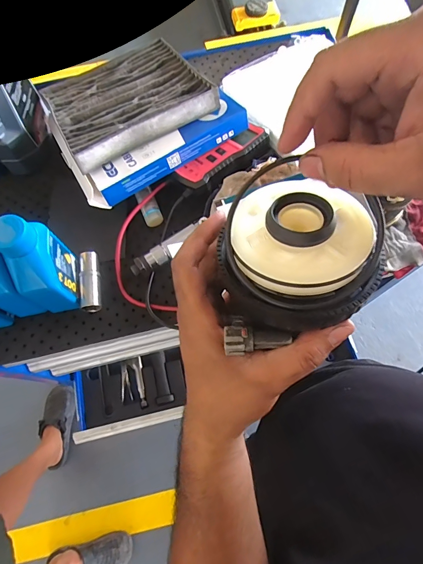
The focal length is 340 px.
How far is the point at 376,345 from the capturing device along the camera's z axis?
4.540 ft

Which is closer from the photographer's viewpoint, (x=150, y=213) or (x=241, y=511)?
(x=241, y=511)

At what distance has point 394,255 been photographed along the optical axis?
17.93 inches

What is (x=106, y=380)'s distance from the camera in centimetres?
74.3

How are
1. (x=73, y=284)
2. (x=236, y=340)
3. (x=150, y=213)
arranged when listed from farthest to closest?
(x=150, y=213) > (x=73, y=284) > (x=236, y=340)

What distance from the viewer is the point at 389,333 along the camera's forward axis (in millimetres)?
1392

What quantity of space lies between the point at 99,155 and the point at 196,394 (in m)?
0.343

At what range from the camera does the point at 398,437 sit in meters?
0.258

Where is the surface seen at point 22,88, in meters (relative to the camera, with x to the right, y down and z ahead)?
(-0.273, -0.280, 0.492)

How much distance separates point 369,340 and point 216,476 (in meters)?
1.317

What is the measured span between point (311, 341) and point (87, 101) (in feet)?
1.603

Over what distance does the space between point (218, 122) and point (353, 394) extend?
0.384 meters

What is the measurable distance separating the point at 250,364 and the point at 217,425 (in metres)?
0.053

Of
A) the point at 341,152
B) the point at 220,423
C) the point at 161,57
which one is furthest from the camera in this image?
the point at 161,57

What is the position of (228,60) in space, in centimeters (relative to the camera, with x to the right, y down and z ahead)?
(3.1, -39.9, 61.4)

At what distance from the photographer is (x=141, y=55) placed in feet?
1.798

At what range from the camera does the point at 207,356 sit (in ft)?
0.742

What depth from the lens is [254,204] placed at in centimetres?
21.5

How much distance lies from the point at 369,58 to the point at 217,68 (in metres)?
0.555

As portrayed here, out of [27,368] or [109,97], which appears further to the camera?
[27,368]

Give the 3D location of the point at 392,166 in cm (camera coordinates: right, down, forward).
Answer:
(8.1, -5.1, 15.1)

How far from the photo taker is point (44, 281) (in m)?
0.382

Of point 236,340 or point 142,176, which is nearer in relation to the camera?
point 236,340
